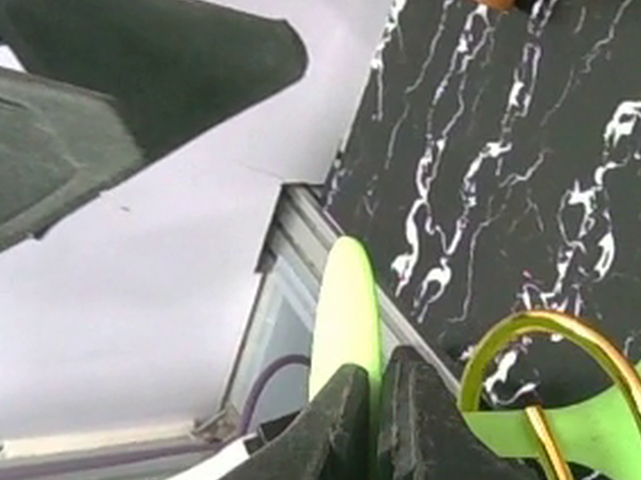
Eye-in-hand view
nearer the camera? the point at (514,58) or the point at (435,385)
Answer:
the point at (435,385)
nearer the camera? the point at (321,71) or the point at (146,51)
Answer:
the point at (146,51)
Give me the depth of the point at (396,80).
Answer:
26.6 inches
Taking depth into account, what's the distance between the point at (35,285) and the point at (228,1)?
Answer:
11.0 inches
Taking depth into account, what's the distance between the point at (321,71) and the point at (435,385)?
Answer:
24.4 inches
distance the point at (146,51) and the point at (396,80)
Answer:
17.5 inches
